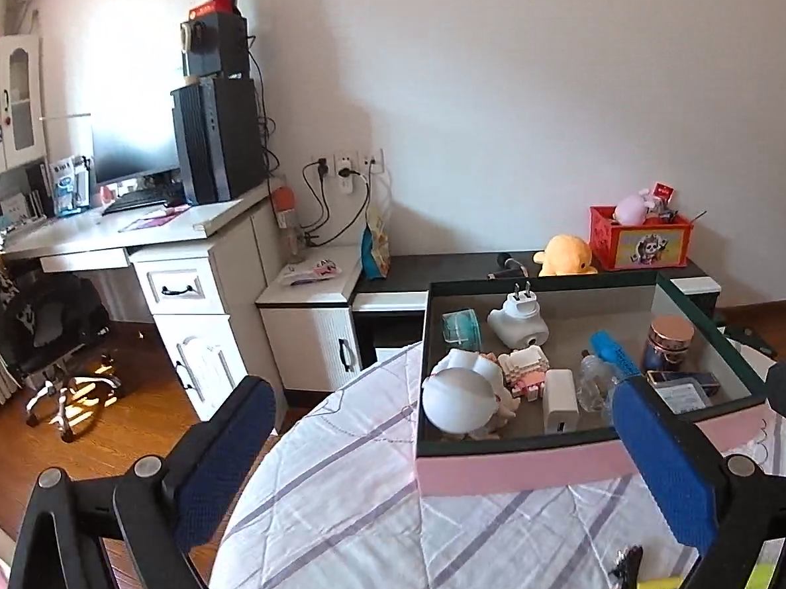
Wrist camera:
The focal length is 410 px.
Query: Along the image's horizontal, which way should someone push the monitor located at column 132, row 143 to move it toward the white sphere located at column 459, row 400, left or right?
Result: right
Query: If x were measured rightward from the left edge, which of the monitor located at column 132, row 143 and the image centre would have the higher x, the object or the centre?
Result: the centre
